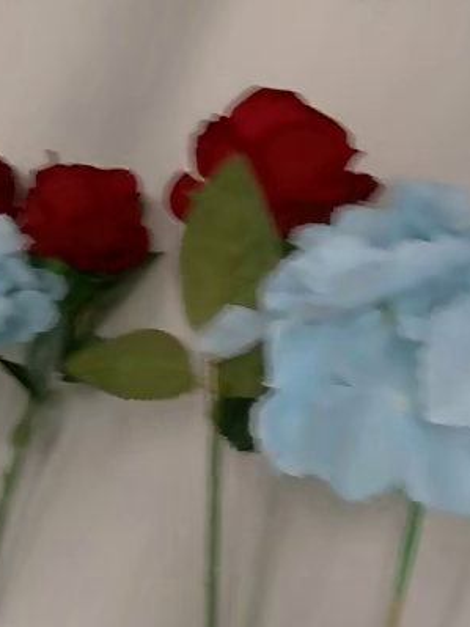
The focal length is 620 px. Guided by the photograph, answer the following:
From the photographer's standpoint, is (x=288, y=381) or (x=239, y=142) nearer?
(x=288, y=381)

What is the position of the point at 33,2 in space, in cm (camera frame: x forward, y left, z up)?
(53.3, 16.4, 25.3)

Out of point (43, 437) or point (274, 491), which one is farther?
point (43, 437)

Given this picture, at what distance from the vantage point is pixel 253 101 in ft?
0.92

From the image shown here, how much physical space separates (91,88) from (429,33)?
0.801ft

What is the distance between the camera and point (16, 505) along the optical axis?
0.40 metres

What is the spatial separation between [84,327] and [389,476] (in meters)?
0.25

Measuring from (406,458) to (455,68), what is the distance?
21.4 centimetres

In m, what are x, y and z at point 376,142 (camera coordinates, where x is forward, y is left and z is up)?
(0.325, -0.072, 0.087)

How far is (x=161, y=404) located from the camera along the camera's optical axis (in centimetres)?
35.4

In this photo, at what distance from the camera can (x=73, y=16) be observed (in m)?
0.50

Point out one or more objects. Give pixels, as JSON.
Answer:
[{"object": "blue flower", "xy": [414, 344]}]

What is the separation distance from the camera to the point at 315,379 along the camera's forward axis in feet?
0.68

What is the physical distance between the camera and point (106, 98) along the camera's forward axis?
0.45 m

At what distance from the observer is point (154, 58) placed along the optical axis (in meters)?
0.43

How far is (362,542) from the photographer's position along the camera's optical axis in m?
0.27

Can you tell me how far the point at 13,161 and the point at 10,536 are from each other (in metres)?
0.28

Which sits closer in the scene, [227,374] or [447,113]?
[227,374]
